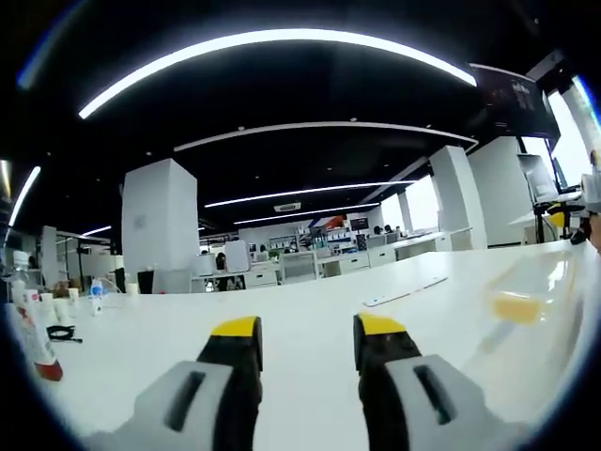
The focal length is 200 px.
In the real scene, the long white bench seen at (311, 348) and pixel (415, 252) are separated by 3.44 m, point to point.
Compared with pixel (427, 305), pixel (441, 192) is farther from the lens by 3.53 m.
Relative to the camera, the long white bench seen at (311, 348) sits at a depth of 0.30 m.
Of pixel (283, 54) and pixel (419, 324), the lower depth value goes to pixel (419, 324).
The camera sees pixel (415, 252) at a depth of 3.12 m.
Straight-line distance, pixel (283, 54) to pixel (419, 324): 2.34 m.
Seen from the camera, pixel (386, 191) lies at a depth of 5.40 m.
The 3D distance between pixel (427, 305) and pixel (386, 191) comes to 5.58 m.
